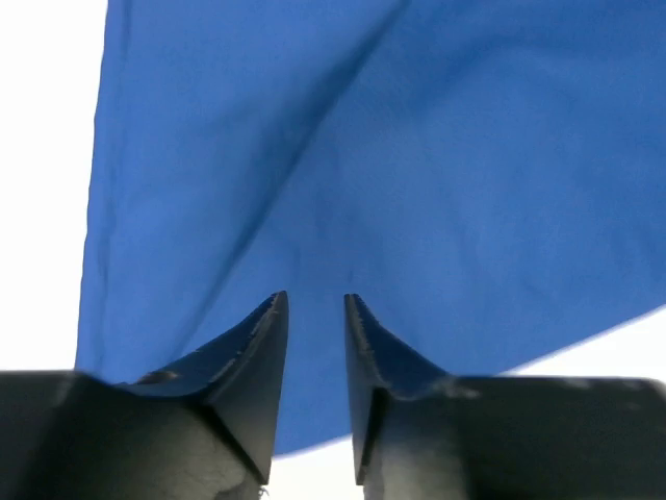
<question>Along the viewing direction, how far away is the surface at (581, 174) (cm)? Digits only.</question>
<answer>24.7</answer>
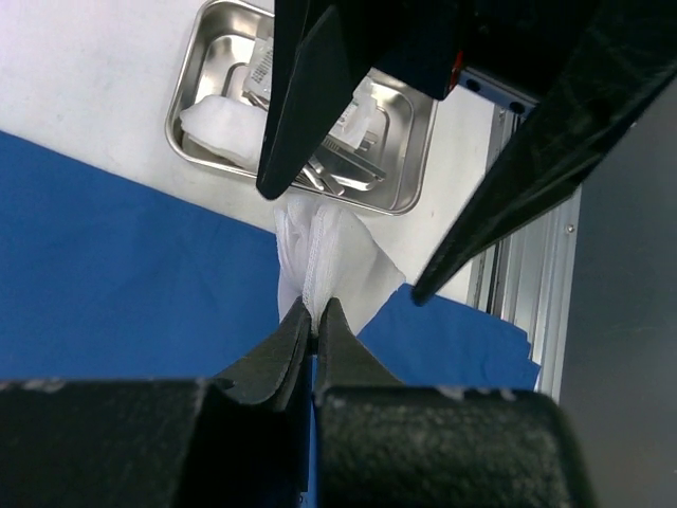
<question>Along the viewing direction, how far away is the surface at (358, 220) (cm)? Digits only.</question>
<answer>15.2</answer>
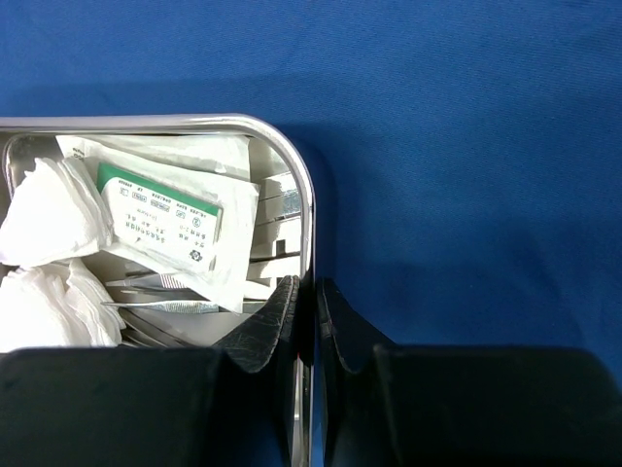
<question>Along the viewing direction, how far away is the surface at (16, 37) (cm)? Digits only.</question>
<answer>21.5</answer>
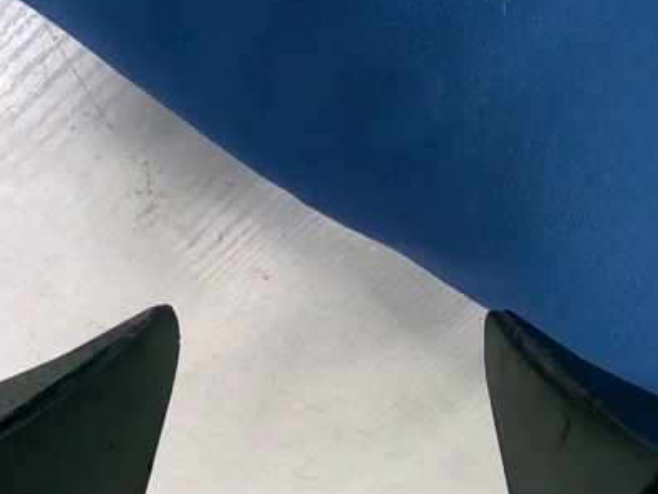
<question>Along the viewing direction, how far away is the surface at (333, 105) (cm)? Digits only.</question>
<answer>18.2</answer>
